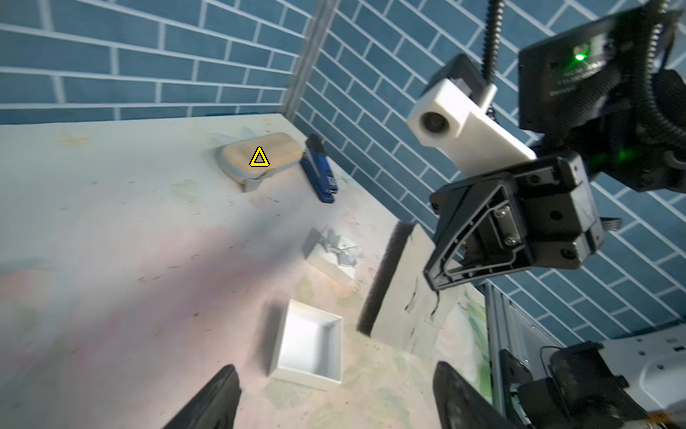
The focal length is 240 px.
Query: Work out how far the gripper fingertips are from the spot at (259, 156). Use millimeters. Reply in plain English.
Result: It's 372 mm.
